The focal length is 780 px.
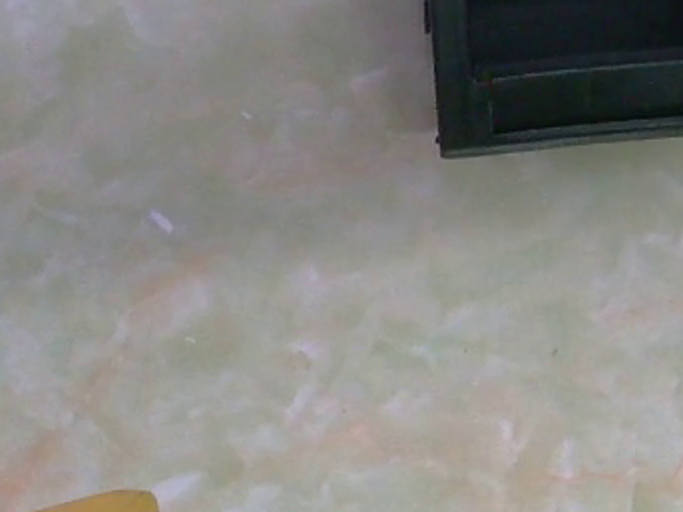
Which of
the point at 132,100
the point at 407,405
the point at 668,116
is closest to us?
the point at 668,116

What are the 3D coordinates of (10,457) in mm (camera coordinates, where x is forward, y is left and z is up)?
(260, 104, -64)

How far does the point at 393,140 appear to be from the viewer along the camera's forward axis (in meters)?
0.262

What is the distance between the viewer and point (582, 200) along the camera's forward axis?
0.827 feet

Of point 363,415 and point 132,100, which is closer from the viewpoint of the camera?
point 363,415

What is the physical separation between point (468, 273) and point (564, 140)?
5.3 cm

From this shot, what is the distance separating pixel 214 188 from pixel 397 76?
72 mm

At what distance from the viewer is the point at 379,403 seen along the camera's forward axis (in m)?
0.249

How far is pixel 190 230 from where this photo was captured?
26.5cm

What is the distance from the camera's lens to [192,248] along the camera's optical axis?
0.264 m

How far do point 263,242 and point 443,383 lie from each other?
7.4cm

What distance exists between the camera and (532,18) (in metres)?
0.260

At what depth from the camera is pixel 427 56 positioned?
0.266 metres

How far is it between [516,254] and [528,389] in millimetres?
44

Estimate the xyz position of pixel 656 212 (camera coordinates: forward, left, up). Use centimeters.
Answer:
(24.9, -10.4, 1.4)

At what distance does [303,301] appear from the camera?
0.844ft

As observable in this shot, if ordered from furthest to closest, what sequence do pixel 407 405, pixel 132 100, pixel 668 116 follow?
pixel 132 100 → pixel 407 405 → pixel 668 116

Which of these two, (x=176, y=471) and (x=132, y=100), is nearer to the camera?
(x=176, y=471)

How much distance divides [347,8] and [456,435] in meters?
0.149

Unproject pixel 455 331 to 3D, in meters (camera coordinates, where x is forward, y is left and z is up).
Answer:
(0.250, -0.037, -0.024)

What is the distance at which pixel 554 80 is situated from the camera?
0.707 feet

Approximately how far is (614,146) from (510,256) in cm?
5.1

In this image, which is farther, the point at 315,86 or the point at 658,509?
the point at 315,86
